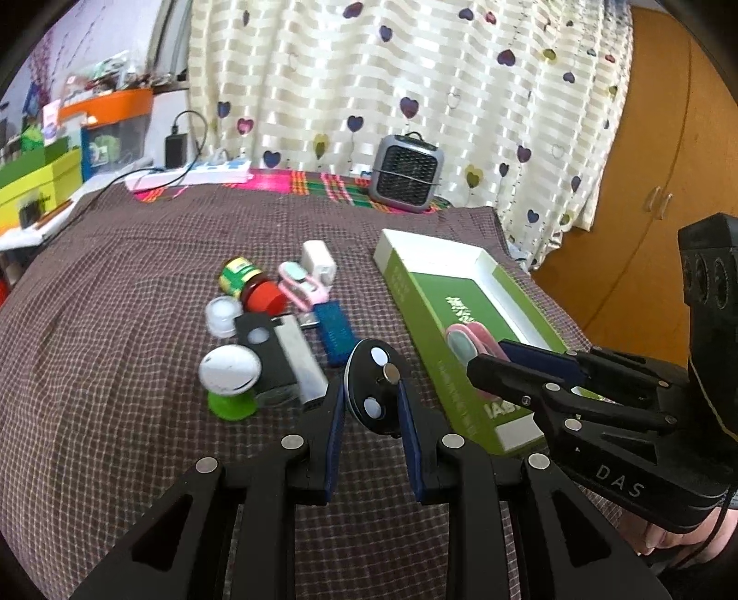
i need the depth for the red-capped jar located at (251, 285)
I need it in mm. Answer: 196 mm
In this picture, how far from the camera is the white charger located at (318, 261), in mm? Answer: 232 mm
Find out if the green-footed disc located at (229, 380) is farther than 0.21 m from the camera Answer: no
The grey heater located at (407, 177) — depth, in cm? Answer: 44.7 cm
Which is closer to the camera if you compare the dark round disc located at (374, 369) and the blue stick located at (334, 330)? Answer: the dark round disc
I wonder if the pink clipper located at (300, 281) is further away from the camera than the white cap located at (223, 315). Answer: yes
